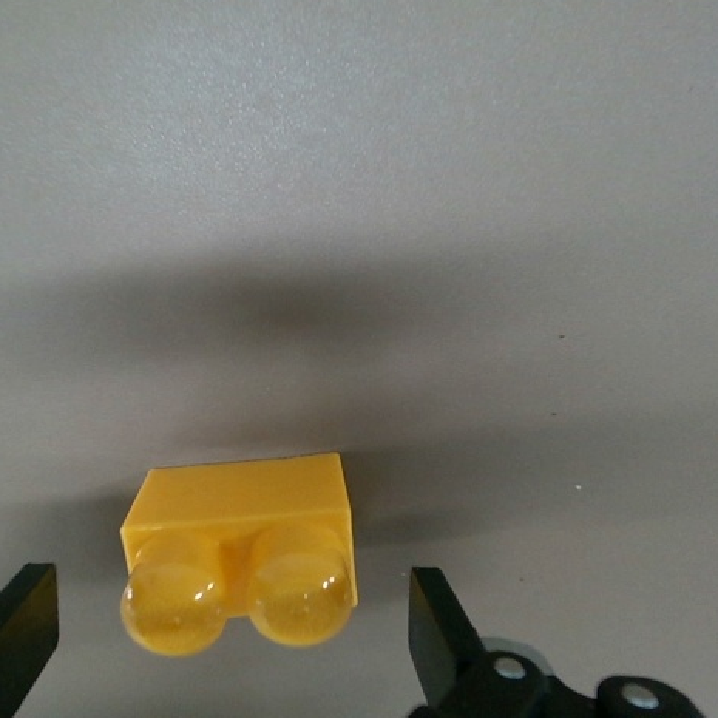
how far left right up down to get on the yellow block at (226,541)
Give it in inches.
=> 0.1 left and 0.5 up
